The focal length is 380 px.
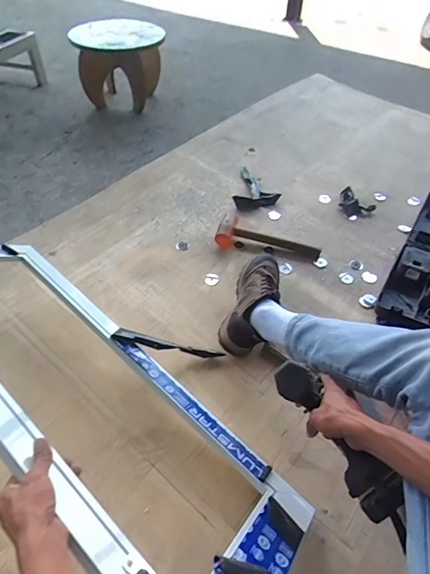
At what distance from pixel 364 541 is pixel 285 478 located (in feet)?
0.478

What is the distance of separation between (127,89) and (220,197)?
85.7 cm

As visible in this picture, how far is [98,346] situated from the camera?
0.813 meters

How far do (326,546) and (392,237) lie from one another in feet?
2.621

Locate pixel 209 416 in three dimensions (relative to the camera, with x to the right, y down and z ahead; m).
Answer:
(-0.009, 0.230, 0.683)

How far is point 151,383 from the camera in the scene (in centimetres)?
70.8

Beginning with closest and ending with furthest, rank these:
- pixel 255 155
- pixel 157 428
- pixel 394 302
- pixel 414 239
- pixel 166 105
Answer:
pixel 157 428 → pixel 394 302 → pixel 414 239 → pixel 255 155 → pixel 166 105

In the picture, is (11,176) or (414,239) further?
(11,176)

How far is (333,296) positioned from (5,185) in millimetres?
1054

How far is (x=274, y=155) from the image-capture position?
135.6cm

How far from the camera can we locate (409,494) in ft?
1.410

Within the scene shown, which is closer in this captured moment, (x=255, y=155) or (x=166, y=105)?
(x=255, y=155)

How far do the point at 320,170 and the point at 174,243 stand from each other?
0.584m

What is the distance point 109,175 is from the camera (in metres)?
1.285

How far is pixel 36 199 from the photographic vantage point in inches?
46.45

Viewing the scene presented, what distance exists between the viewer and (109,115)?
1.583 metres

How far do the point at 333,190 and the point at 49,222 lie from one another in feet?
3.001

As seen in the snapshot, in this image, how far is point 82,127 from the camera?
1.436m

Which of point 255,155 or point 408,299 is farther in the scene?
point 255,155

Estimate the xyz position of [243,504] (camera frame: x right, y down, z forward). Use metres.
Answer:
(0.047, 0.359, 0.632)

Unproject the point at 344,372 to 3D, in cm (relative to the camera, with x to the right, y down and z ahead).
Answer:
(19.6, 12.9, 58.1)

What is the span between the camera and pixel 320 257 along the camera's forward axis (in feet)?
3.358

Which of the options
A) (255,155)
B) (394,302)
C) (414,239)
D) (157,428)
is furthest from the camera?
(255,155)
